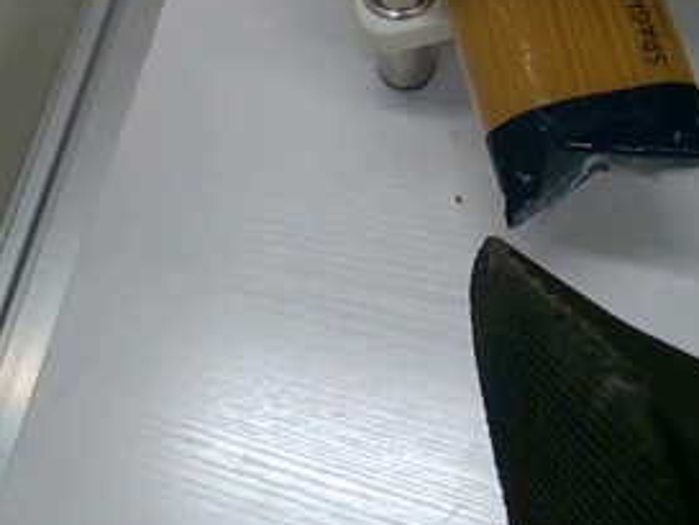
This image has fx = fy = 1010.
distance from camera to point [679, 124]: 34.4 centimetres
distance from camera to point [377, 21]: 38.9 centimetres
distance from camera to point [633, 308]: 41.7 centimetres
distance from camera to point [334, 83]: 45.7 centimetres
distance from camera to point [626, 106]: 34.4 centimetres
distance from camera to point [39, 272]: 45.3 centimetres
